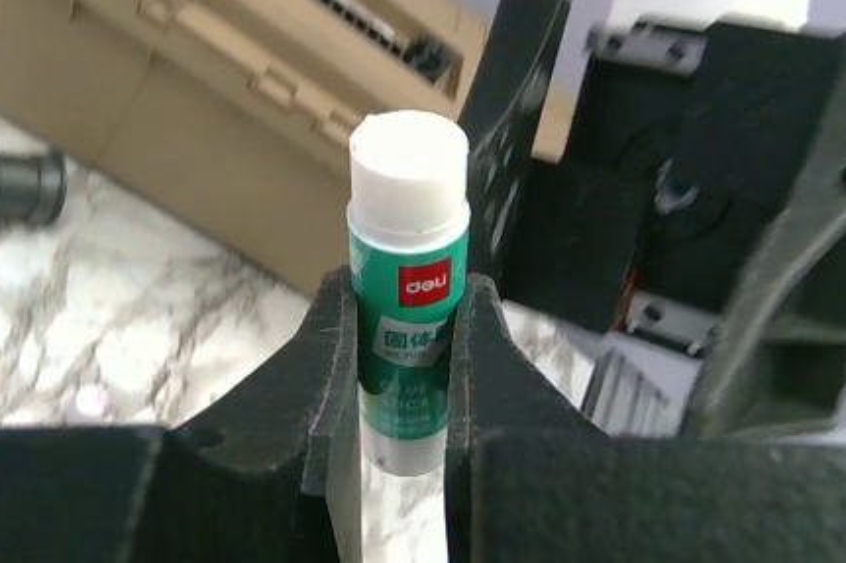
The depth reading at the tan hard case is 18.9 inches.
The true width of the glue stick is 0.7 inches.
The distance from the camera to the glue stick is 4.5 inches.
